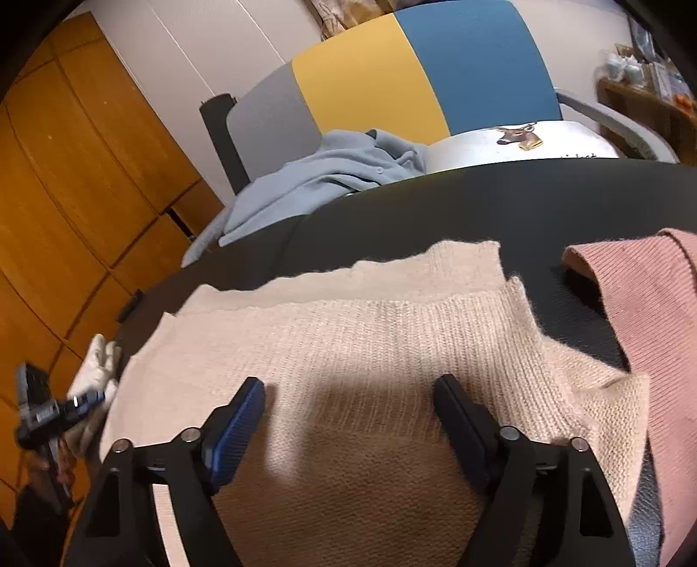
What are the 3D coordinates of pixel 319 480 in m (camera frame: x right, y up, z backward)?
(-0.012, -0.076, -0.098)

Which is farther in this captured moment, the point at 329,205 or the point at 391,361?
the point at 329,205

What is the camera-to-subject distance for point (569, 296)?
11.7 centimetres

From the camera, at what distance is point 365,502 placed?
84 millimetres

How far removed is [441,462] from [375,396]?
46 millimetres

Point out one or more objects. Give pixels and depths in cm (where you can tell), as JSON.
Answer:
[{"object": "beige knit sweater", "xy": [348, 322], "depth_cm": 15.6}, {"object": "pink knit garment", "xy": [654, 305]}, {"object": "black table", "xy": [522, 196], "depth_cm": 18.8}]

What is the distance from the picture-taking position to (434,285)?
0.553ft

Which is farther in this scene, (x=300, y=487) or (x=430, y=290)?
(x=430, y=290)

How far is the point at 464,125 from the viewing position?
0.582 meters

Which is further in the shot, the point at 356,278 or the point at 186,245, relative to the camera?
the point at 186,245

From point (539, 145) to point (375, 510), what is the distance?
23.76 inches

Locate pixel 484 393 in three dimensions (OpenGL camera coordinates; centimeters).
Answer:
(5.9, -3.9, -10.1)

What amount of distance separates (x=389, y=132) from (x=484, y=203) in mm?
555

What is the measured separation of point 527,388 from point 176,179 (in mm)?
1623

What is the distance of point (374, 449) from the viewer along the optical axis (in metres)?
0.103

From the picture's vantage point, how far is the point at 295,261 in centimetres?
28.9

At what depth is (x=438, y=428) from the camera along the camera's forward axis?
10.1 cm

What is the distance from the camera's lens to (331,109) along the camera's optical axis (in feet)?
2.245
